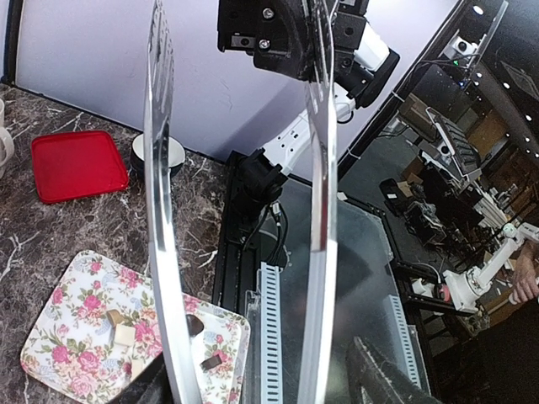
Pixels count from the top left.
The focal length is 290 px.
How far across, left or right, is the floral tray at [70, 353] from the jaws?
Left 254 mm.
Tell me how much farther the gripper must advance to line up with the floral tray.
116 mm.
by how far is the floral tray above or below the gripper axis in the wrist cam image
Down 208 mm.
